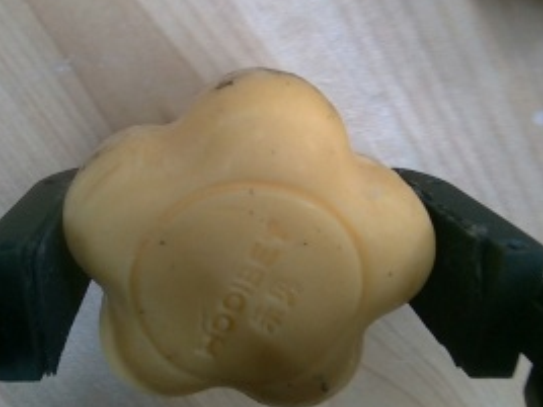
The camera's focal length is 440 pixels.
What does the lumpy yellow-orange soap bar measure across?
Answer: about 5.0 cm
